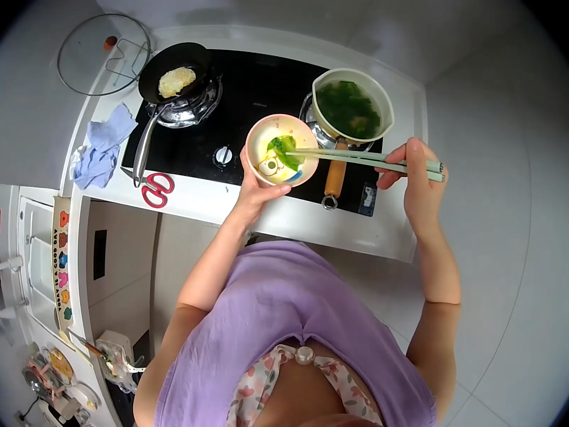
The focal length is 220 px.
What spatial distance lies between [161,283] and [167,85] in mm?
1199

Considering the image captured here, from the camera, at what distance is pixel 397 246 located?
573mm

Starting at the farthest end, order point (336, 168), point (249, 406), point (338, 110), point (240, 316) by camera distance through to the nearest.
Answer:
point (338, 110) → point (336, 168) → point (240, 316) → point (249, 406)

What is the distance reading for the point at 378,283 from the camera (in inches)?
28.06

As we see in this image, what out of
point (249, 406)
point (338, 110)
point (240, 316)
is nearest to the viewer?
point (249, 406)

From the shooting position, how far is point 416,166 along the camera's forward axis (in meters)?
0.19

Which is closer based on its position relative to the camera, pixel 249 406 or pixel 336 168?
pixel 249 406

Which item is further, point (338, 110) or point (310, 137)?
point (338, 110)

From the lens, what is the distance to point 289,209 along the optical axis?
0.55 meters

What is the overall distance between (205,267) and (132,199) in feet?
1.11

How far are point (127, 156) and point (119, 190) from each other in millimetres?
99

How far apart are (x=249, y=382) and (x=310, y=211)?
44.2cm

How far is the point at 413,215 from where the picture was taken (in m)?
0.22

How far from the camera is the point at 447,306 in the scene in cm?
26.0

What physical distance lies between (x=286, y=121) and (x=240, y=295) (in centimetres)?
27.3

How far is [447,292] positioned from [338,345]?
0.21 metres

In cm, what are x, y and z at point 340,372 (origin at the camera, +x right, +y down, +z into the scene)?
(5.1, 13.7, 14.9)

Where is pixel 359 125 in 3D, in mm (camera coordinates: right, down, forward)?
(177, -209, 467)

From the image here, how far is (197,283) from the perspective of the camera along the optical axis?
0.35 m

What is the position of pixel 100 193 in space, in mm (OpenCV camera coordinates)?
(-538, -72, 475)

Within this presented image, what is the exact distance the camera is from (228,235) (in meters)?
0.35

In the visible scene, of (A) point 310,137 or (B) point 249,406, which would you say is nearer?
(B) point 249,406

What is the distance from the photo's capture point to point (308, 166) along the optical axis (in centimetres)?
35.4
